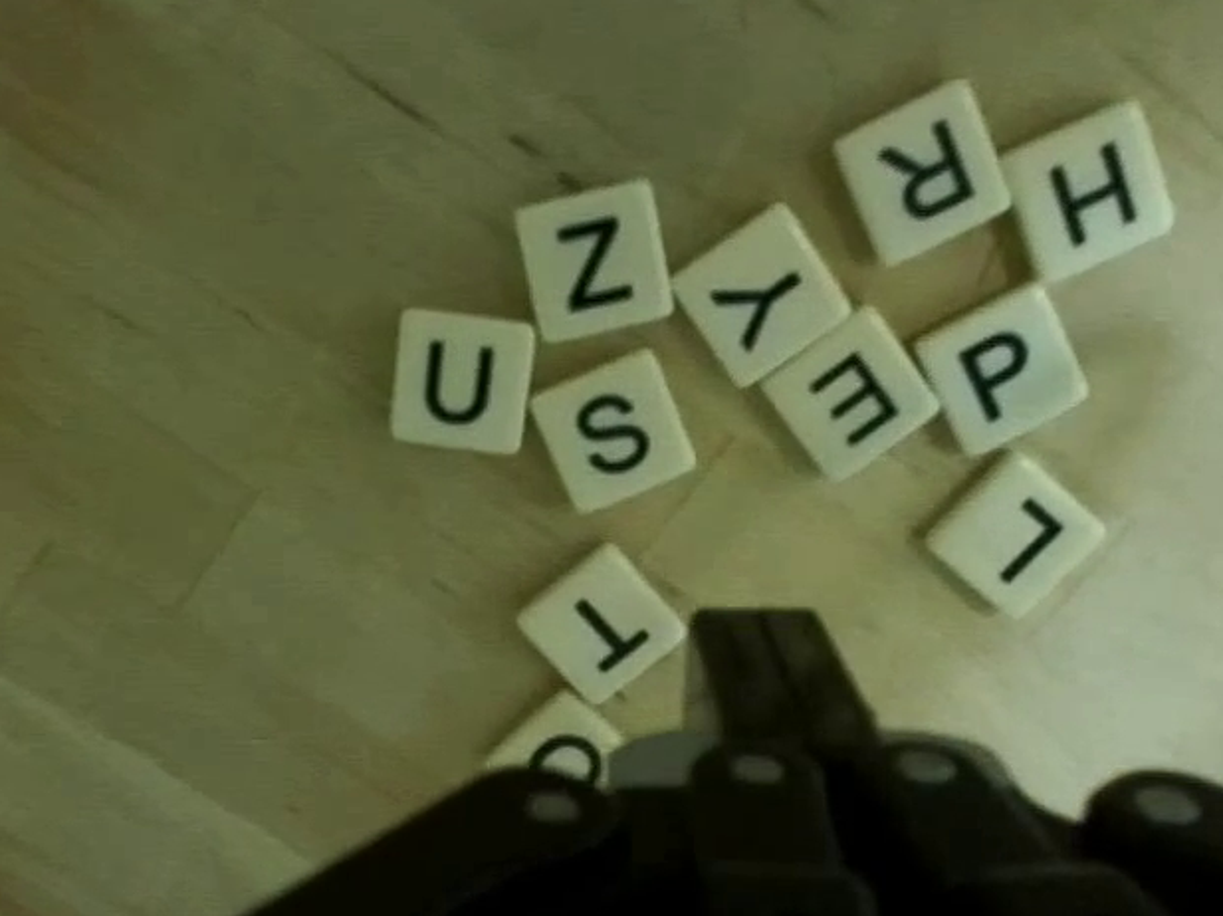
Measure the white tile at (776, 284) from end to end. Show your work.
Real size ≈ 1.9 cm
Edge pixels: (703, 334), (819, 256)
Apparent size = √((819 − 703)² + (334 − 256)²) = 140 px
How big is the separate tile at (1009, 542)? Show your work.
Real size ≈ 1.9 cm
Edge pixels: (968, 584), (1063, 489)
Apparent size = √((1063 − 968)² + (584 − 489)²) = 134 px
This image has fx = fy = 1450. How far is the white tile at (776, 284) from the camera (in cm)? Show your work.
Depth = focal length × real size ÷ apparent size = 1450 × 1.9 ÷ 140 = 19.7 cm
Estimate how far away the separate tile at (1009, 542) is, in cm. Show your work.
Depth = focal length × real size ÷ apparent size = 1450 × 1.9 ÷ 134 = 20.6 cm
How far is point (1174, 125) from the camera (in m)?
0.196
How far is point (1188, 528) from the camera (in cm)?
21.5
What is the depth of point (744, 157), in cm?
19.7
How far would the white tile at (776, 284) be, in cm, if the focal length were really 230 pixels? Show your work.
Depth = focal length × real size ÷ apparent size = 230 × 1.9 ÷ 140 = 3.1 cm
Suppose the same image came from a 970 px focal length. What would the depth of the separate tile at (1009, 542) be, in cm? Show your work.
Depth = focal length × real size ÷ apparent size = 970 × 1.9 ÷ 134 = 13.8 cm
